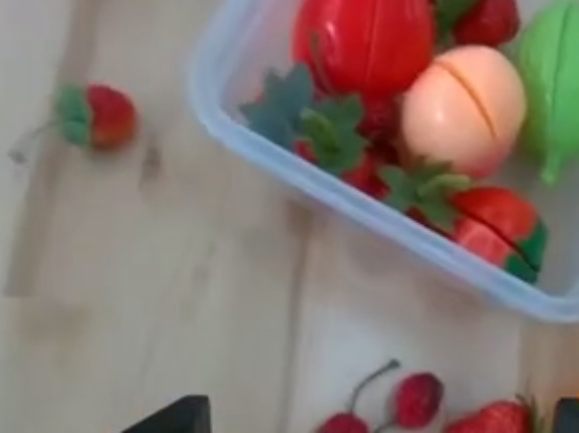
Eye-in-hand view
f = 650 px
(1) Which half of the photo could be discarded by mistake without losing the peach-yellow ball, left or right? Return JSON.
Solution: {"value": "left"}
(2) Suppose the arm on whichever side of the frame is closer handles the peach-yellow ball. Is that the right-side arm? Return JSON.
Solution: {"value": "yes"}
